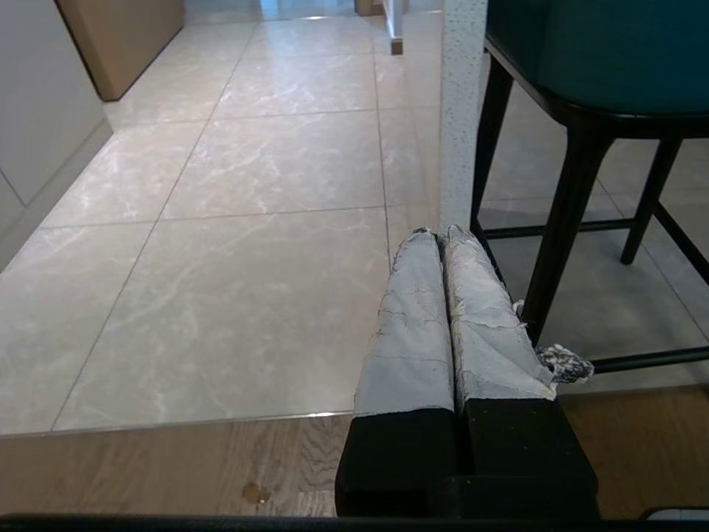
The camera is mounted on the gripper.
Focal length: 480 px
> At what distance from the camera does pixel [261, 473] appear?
79.1 cm.
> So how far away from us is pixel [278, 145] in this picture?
161.5 cm.
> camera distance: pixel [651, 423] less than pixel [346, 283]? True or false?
True.
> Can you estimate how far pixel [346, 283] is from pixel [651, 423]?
66.3 cm.
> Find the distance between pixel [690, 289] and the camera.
99.5 cm.
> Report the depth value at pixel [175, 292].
112.6 cm.
